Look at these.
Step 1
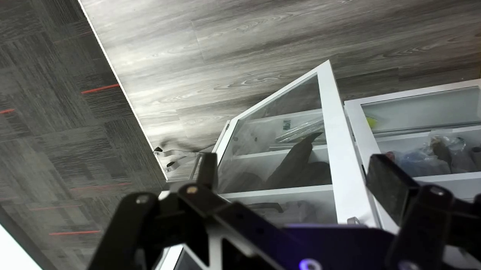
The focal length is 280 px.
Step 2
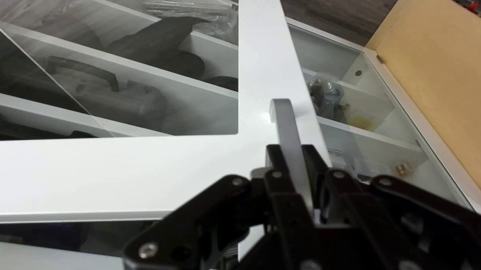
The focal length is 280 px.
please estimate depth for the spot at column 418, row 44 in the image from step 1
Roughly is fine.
The spot at column 418, row 44 in the image from step 1 sits about 1271 mm away.
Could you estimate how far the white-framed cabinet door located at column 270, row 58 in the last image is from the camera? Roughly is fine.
284 mm, roughly.
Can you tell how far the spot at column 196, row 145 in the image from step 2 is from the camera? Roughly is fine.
I'd estimate 195 mm.
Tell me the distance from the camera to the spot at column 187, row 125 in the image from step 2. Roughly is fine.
Approximately 732 mm.
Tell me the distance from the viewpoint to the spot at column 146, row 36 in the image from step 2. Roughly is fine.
About 776 mm from the camera.
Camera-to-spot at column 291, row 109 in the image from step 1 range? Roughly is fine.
Roughly 1500 mm from the viewpoint.
